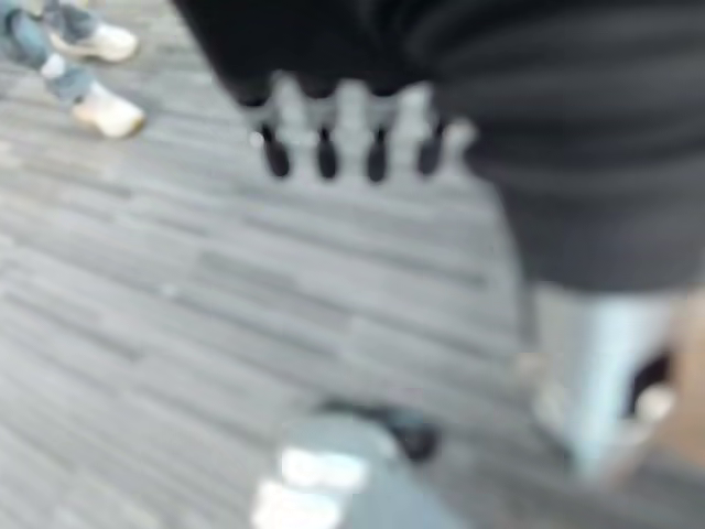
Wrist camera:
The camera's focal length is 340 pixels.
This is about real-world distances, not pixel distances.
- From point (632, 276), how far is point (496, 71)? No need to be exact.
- 79mm.
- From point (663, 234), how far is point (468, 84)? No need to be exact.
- 71mm.
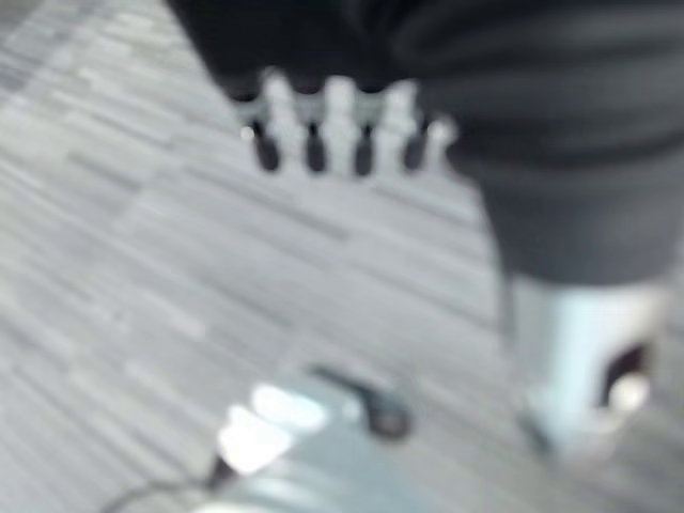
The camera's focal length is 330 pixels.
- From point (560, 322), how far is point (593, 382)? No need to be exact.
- 34mm.
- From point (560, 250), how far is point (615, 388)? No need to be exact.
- 72mm.
